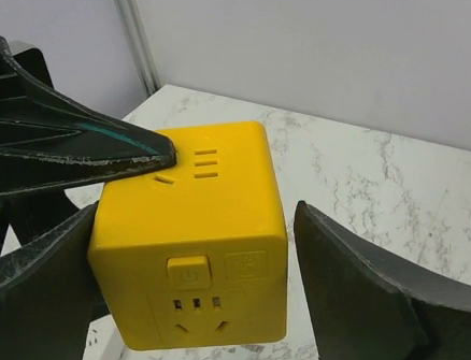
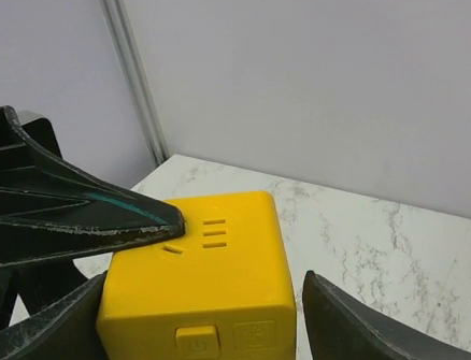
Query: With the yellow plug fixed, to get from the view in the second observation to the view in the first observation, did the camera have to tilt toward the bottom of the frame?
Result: yes
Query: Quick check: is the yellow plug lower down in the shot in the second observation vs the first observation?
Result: yes
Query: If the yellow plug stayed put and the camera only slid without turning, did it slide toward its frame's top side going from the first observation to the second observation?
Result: yes
